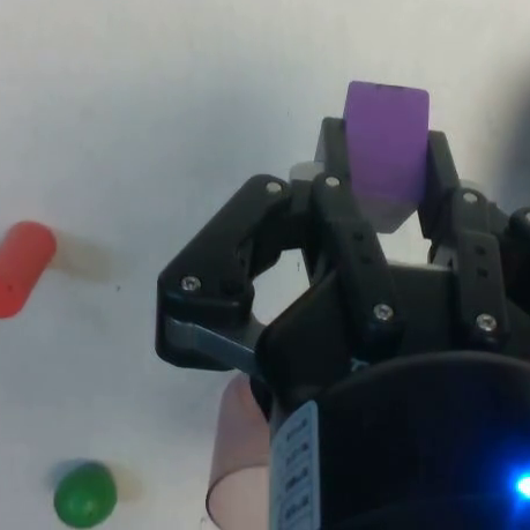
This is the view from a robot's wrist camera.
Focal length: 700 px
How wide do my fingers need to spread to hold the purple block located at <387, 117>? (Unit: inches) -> Roughly 1.0 in.
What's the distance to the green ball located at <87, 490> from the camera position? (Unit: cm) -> Somewhere near 50.0 cm.
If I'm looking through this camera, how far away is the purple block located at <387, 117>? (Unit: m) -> Roughly 0.220 m from the viewpoint.
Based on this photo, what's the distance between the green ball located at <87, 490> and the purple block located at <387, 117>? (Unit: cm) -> They're about 38.7 cm apart.
